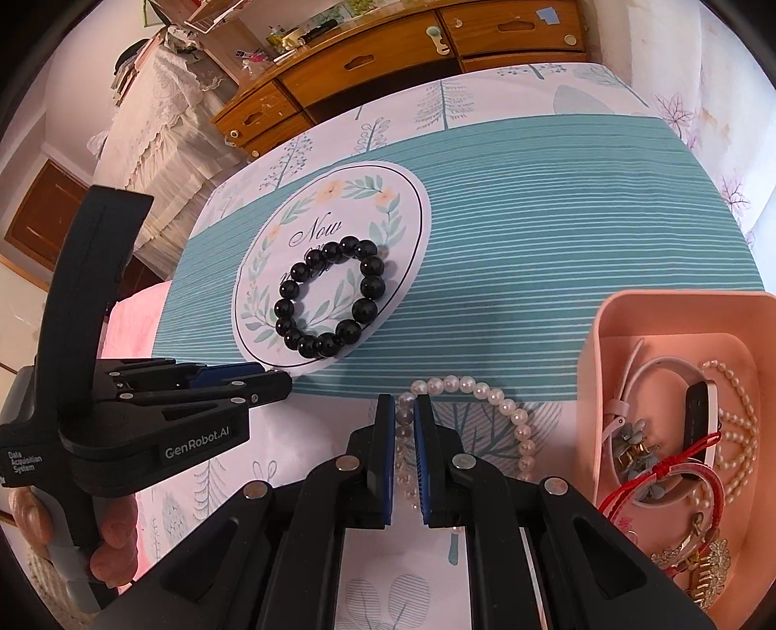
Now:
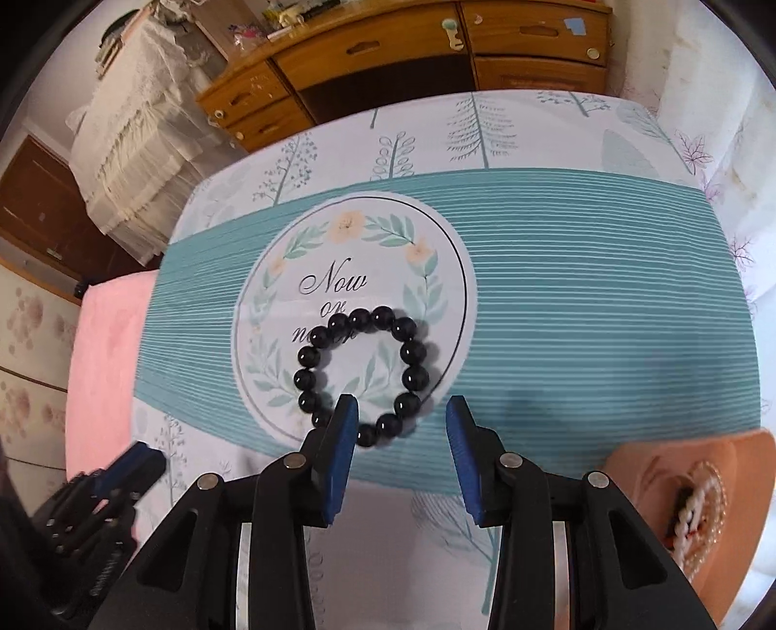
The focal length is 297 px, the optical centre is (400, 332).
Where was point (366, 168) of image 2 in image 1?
[349, 148]
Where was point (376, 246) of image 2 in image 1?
[351, 200]
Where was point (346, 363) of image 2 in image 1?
[320, 292]
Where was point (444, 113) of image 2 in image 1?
[415, 98]
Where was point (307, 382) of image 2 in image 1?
[286, 310]
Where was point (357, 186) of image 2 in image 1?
[340, 162]
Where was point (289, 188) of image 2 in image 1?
[288, 175]
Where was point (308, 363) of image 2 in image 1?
[287, 294]
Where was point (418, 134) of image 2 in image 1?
[392, 117]
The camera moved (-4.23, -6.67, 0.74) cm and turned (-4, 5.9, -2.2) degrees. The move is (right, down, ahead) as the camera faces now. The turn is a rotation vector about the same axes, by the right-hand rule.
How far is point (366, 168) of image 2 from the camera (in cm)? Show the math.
Match in image 1: (349, 148)
Lens distortion: too large to triangulate
Estimated depth ≈ 24.1 cm
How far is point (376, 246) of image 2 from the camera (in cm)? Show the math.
Match in image 1: (351, 200)
Lens distortion: too large to triangulate
Estimated depth ≈ 21.0 cm
